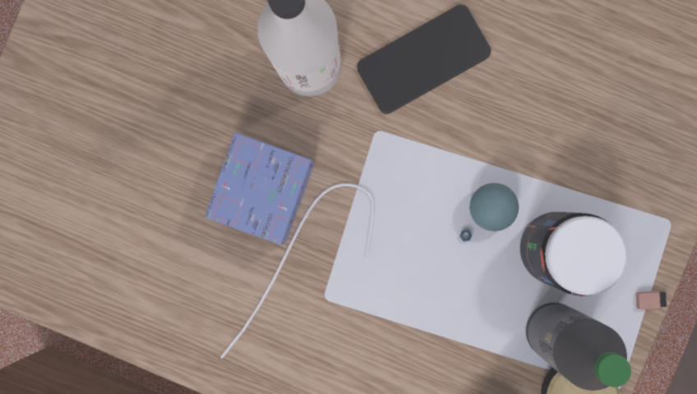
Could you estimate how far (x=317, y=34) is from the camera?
2.195 feet

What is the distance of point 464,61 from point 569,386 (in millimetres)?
399

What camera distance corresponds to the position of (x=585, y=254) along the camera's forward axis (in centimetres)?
75.6

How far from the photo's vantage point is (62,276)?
889mm

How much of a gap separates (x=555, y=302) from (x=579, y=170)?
0.531 feet

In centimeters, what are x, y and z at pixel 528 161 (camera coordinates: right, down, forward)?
(21.7, -4.3, 88.2)

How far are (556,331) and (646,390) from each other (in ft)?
2.95

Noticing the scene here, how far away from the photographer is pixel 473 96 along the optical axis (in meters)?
0.88

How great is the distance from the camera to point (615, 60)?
0.88 m

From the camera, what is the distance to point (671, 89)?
34.66 inches

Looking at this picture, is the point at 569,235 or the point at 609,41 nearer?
the point at 569,235

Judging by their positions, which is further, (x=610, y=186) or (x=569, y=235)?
(x=610, y=186)

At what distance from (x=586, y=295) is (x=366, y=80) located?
1.149 feet

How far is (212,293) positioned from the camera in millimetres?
886

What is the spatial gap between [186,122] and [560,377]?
21.01 inches

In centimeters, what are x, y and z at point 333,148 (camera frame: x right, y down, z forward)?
(-1.8, -5.8, 88.5)

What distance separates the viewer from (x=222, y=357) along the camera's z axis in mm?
882

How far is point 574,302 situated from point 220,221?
1.414 ft

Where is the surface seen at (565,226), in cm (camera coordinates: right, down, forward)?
(22.4, 3.0, 75.6)

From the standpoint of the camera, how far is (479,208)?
83.4cm
